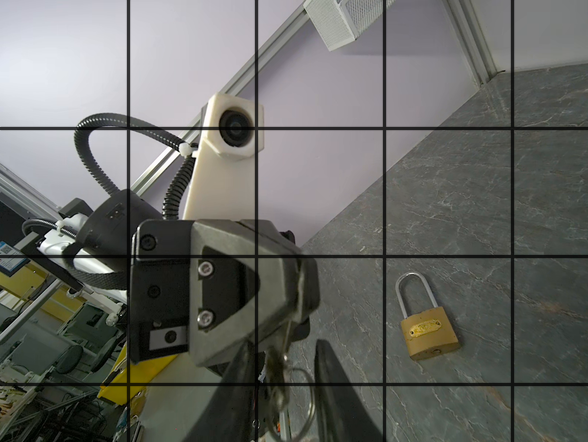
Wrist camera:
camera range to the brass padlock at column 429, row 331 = 0.307 m
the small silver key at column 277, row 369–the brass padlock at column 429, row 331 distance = 0.278 m
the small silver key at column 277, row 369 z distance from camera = 0.097 m
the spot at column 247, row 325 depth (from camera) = 0.092 m
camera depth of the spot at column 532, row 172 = 0.370 m
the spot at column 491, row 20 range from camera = 0.545 m
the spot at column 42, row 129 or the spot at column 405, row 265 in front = The spot at column 405, row 265
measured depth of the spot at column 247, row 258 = 0.093 m
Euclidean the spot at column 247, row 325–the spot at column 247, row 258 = 0.023 m
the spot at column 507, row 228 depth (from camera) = 0.342 m
